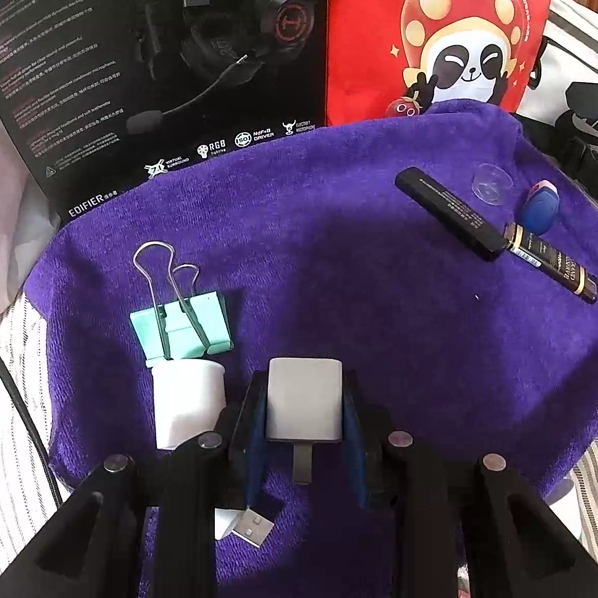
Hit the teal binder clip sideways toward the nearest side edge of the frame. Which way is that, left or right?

left

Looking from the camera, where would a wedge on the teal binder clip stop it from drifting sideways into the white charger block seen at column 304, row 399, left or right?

right

